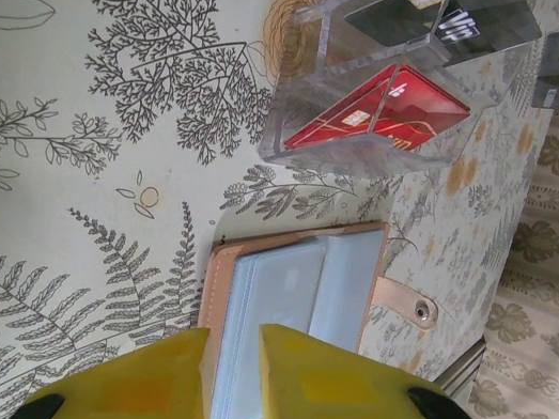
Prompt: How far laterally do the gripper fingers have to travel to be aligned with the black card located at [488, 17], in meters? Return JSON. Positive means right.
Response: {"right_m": 0.102}

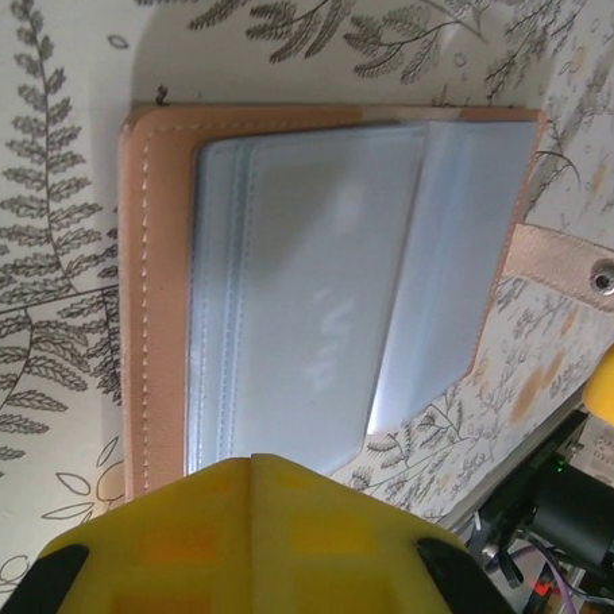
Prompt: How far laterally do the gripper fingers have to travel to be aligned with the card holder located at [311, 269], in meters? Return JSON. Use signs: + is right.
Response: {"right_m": 0.013}

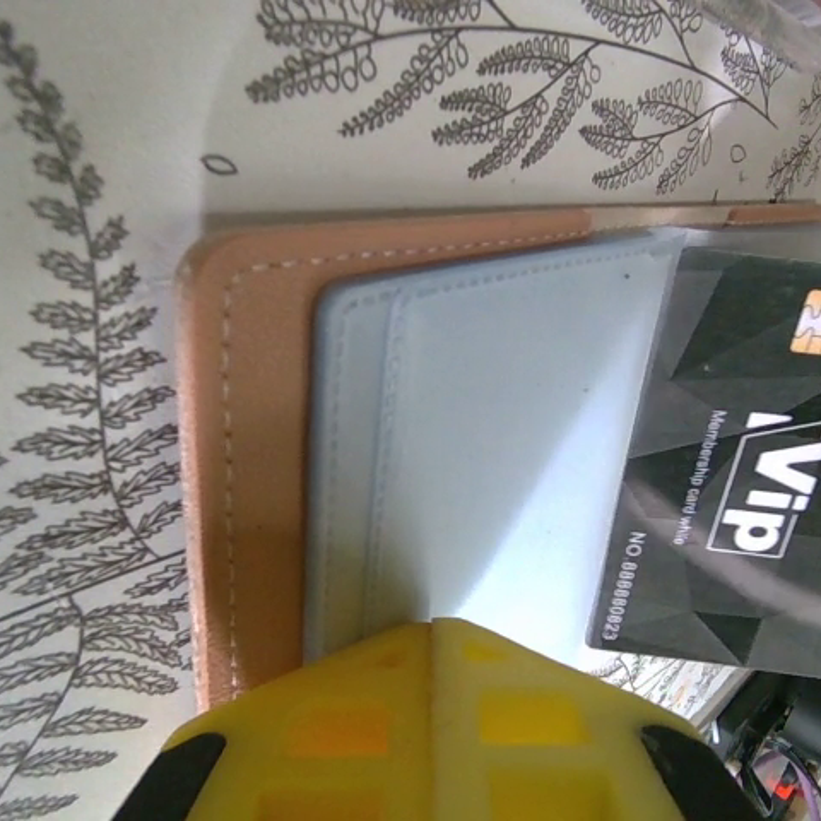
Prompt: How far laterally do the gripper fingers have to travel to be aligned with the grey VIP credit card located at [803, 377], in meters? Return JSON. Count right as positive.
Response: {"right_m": 0.061}

